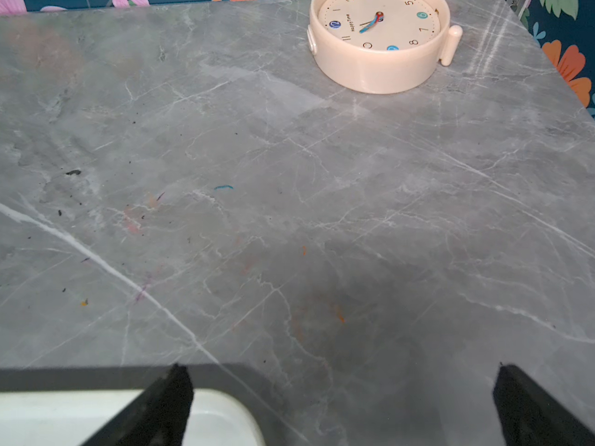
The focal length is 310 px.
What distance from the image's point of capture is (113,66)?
302mm

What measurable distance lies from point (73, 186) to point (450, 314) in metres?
0.266

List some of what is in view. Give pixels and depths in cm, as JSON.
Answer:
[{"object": "tray", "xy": [21, 430], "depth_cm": 17.4}]

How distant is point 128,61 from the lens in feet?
0.995

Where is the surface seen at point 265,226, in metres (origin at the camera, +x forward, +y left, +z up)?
(0.215, 0.019, -0.001)

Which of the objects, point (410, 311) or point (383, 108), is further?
point (383, 108)

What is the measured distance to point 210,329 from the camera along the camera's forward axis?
18.9cm

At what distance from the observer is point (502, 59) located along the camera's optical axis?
0.271m

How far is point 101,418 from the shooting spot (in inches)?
6.74

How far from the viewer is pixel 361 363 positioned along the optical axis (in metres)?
0.171

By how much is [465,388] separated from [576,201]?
0.154 m

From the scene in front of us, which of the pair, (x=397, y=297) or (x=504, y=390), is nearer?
(x=504, y=390)

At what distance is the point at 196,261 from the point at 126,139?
120 millimetres

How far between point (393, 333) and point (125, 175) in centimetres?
21.2

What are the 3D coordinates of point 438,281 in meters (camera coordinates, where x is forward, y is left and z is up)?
(0.186, -0.088, -0.034)

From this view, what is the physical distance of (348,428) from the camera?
159 millimetres

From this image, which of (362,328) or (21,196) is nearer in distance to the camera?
(362,328)

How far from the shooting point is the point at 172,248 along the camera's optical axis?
0.214 metres
